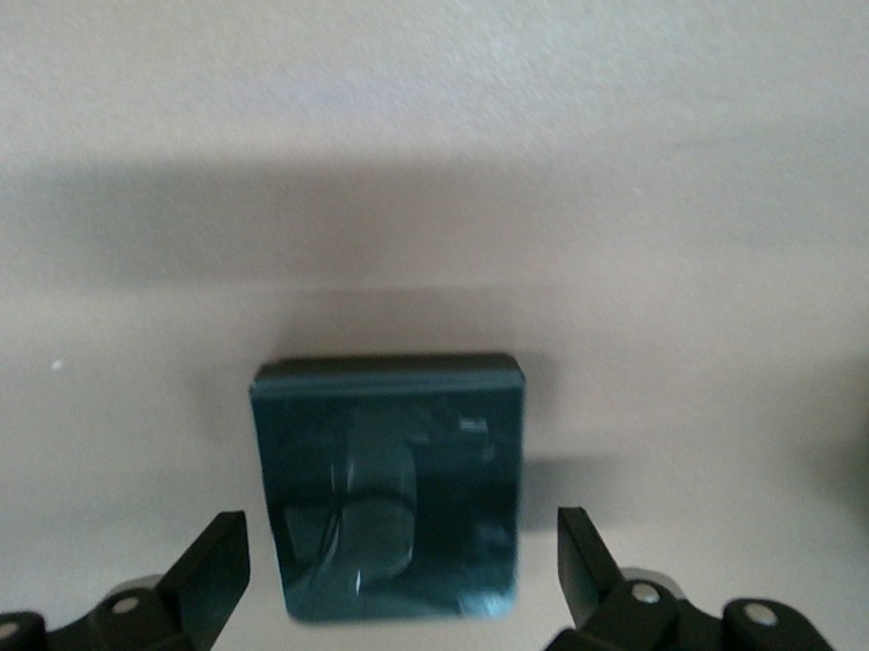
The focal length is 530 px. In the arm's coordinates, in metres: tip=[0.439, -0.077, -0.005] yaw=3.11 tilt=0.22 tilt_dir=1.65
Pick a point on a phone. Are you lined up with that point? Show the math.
Phone: pixel (387, 483)
Where the gripper would land: (403, 518)
Gap right in the picture: about -0.003 m
Gap up in the picture: about 0.024 m
Picture right, in the arm's axes = (cos(yaw), sin(yaw)) = (cos(3.11), sin(3.11)) = (-1.000, 0.032)
Picture up, in the arm's axes = (-sin(yaw), cos(yaw)) = (-0.032, -1.000)
Move = gap right * picture right + gap up * picture up = -0.003 * (-1.000, 0.032) + 0.024 * (-0.032, -1.000) = (0.002, -0.024) m
New position = tip + move = (0.439, -0.077) + (0.002, -0.024) = (0.441, -0.101) m
Length of the move = sqrt(0.002^2 + (-0.024)^2) = 0.024 m
Lined up (within 0.02 m)? 0.024 >= 0.02, so no
